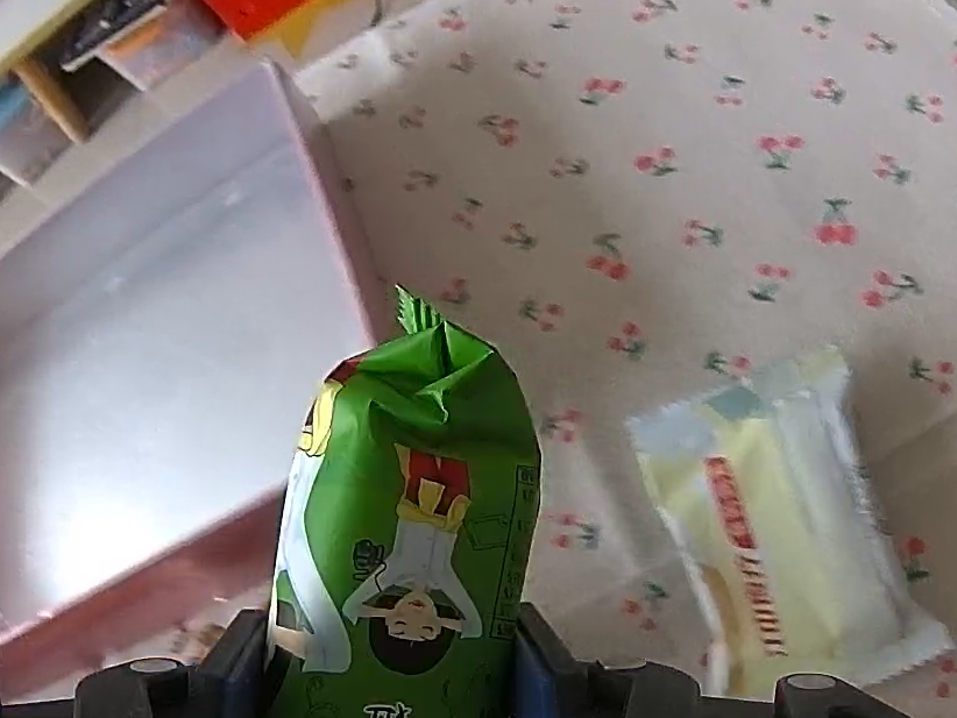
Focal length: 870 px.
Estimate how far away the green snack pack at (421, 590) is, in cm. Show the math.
Physical size ≈ 3.4 cm
Opposite edges: (274, 569), (519, 605)
Apparent size = √((519 - 274)² + (605 - 569)²) = 248 px
Distance = focal length × physical size / apparent size = 870 × 3.4 / 248 = 11.9 cm
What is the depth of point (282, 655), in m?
0.115
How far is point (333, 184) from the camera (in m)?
0.317
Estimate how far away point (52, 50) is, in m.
1.022
